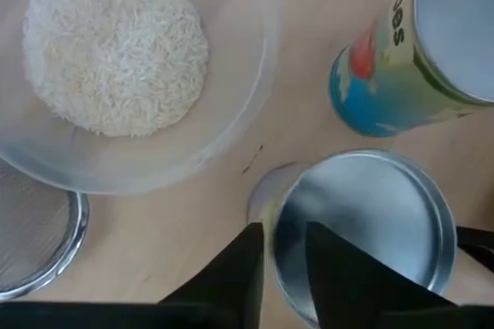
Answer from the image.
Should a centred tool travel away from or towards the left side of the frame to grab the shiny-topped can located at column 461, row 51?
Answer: Away from
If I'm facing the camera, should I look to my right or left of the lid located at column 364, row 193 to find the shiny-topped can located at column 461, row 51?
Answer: Left
